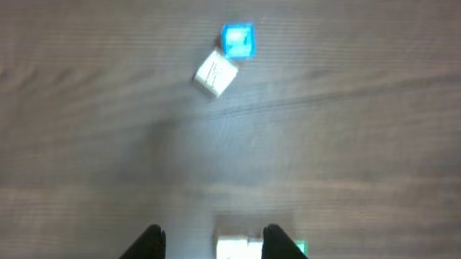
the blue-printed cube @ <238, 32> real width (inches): 1.2
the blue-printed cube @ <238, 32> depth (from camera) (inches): 10.5
